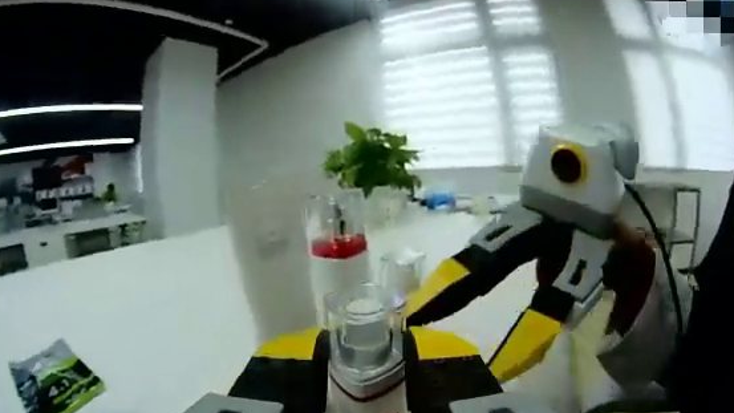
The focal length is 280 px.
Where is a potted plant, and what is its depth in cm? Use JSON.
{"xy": [372, 164], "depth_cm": 95.6}
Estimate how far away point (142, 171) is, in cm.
238.1
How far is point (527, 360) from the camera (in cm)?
9.9
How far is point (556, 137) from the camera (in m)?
0.149
